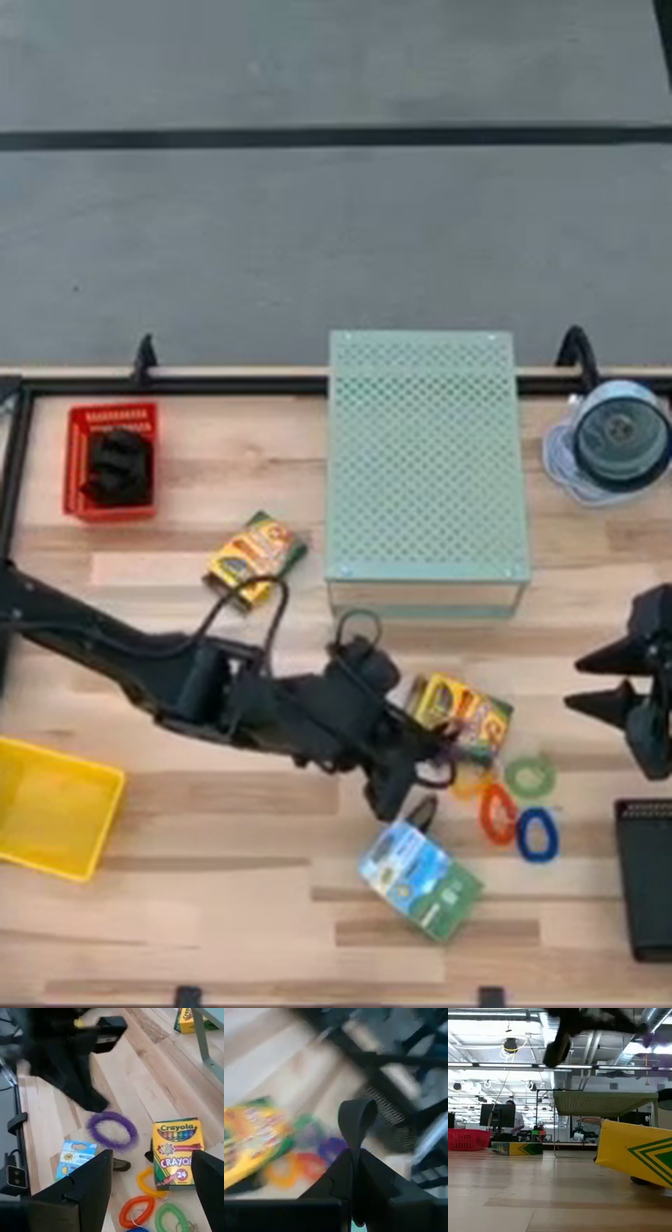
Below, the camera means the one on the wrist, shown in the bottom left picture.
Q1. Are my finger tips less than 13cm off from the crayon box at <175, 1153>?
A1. no

